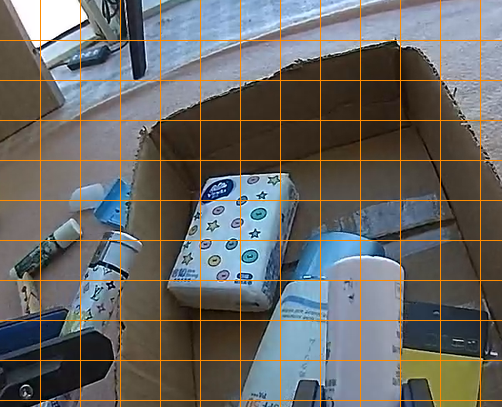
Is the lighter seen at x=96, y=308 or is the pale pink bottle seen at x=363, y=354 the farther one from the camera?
lighter

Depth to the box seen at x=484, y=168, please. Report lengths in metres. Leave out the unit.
0.185

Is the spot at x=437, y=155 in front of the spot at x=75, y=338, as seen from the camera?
Nope.

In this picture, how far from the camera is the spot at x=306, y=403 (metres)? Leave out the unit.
0.101

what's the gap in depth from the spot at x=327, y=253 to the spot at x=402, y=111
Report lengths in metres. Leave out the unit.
0.061

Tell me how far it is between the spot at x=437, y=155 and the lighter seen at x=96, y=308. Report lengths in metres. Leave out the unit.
0.192

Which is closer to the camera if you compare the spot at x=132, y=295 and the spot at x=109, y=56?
spot at x=132, y=295

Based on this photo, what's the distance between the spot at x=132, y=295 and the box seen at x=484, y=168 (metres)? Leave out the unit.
0.169

